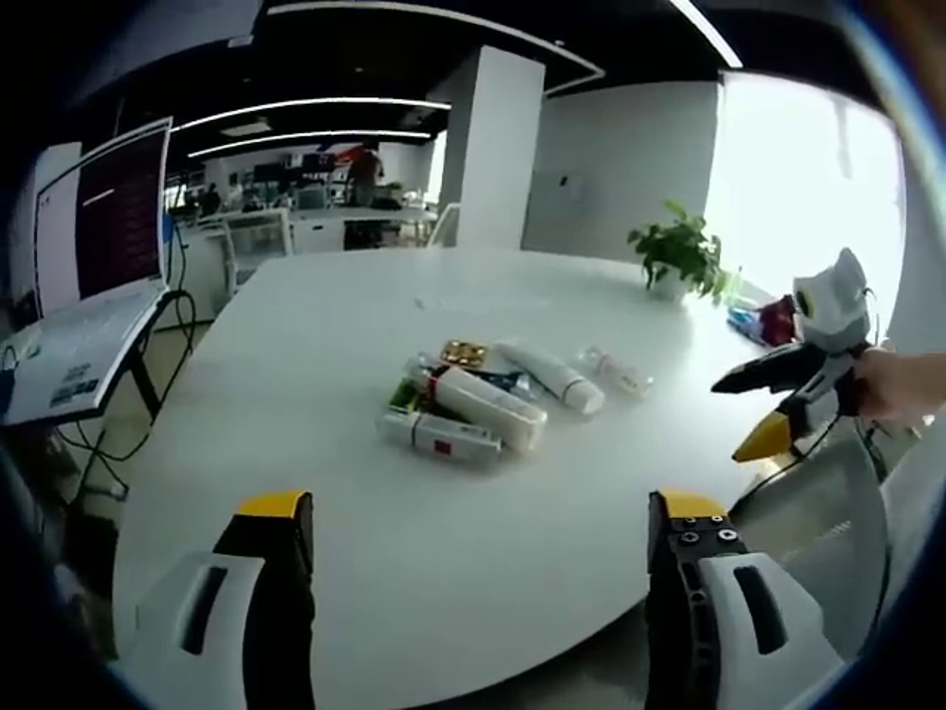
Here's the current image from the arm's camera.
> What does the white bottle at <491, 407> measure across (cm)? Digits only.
4.2
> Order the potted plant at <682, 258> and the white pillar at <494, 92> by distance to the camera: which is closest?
potted plant
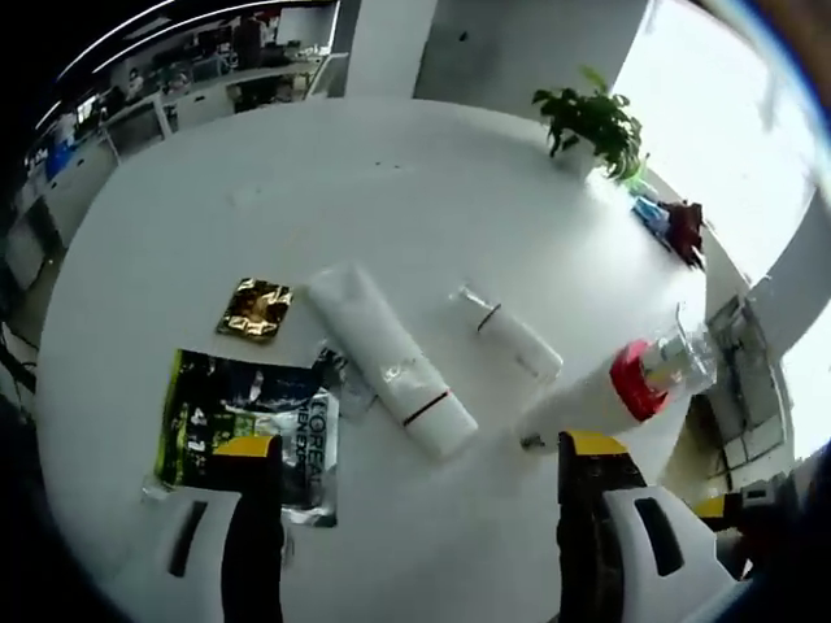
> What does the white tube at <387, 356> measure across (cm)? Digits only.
4.8
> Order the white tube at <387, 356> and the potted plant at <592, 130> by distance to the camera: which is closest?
white tube
